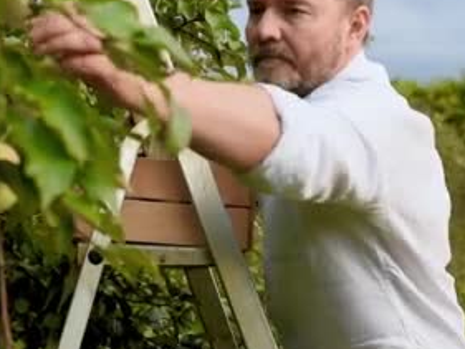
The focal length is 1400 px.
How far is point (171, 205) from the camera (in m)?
2.182
